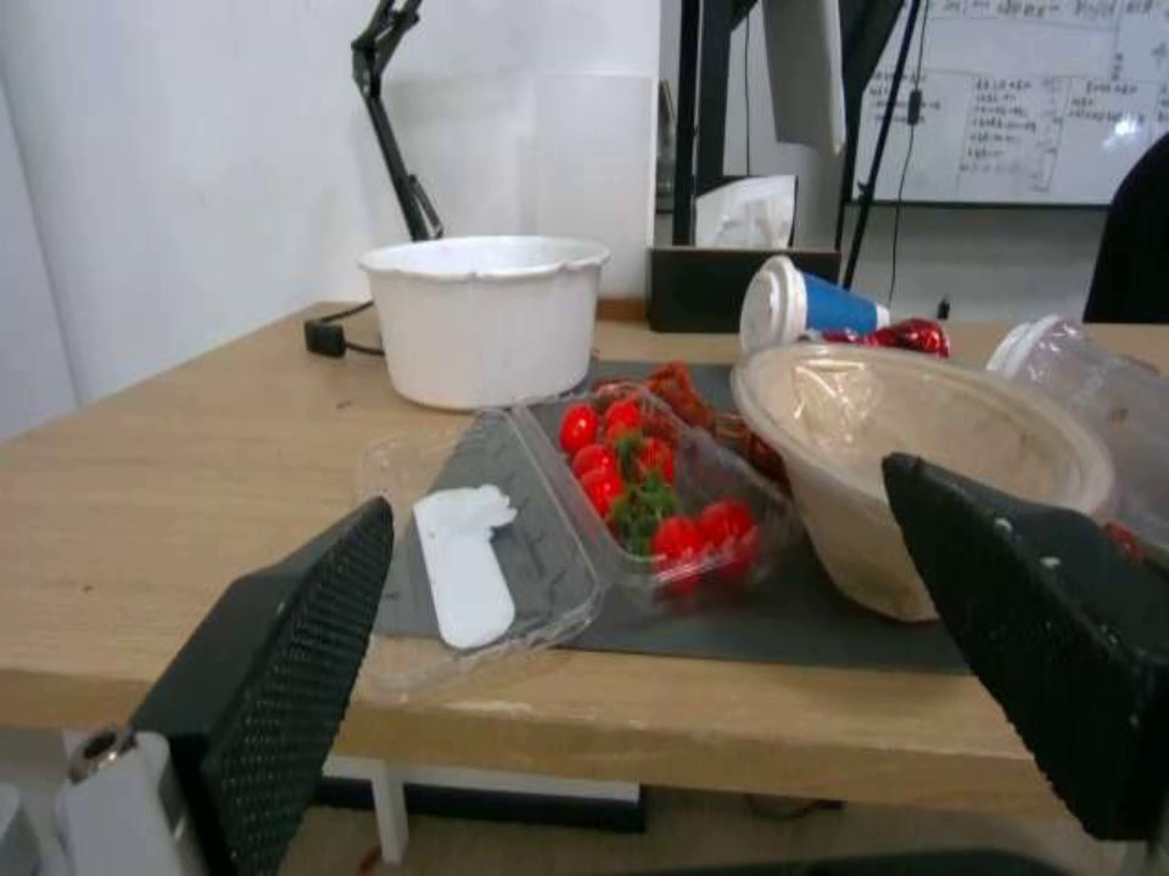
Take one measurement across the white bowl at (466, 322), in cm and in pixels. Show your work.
True size ≈ 18.3 cm
Edge pixels: (380, 325), (593, 319)
Size in pixels = √((593 − 380)² + (325 − 319)²) = 213 px
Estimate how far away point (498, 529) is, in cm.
33.0
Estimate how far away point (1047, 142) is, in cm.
243.2
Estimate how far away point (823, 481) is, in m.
0.24
